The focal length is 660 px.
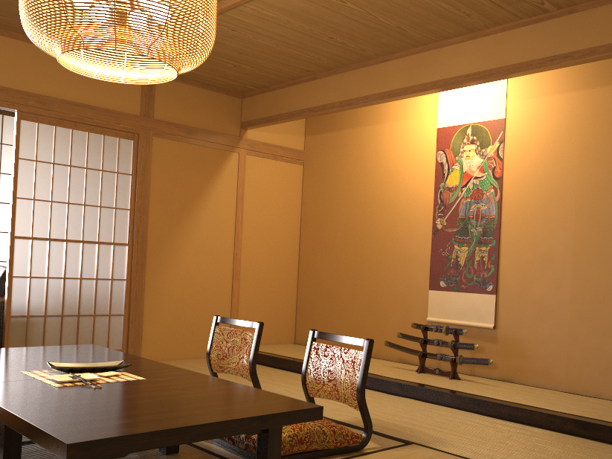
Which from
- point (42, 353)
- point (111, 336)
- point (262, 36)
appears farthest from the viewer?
point (111, 336)

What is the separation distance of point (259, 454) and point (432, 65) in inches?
125

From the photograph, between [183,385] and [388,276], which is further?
[388,276]

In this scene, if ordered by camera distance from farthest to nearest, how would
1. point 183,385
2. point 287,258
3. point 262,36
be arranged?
point 287,258 → point 262,36 → point 183,385

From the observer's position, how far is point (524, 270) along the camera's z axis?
16.2 feet

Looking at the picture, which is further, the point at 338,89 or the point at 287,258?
the point at 287,258

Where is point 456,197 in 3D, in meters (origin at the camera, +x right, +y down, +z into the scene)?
(1.23, -0.26, 5.44)

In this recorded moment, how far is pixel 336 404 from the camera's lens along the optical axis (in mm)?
4251

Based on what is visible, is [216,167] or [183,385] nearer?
[183,385]

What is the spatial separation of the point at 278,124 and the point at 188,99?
105cm

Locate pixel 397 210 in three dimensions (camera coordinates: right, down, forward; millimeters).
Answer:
(815, -171, 5894)

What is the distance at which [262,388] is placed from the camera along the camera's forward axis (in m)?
4.67

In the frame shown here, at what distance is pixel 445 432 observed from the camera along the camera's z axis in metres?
3.63

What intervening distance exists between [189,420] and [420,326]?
3.35 metres

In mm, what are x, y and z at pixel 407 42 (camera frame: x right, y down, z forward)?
(718, -1313, 4721)

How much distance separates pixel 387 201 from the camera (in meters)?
5.99

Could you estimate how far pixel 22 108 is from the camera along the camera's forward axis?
4.95m

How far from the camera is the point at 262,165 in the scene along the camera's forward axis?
21.3ft

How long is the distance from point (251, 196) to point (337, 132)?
1.05 metres

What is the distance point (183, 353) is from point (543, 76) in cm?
375

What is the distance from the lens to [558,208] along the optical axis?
4.79 meters

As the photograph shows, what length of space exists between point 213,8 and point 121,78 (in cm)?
59

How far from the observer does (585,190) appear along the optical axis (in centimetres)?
465
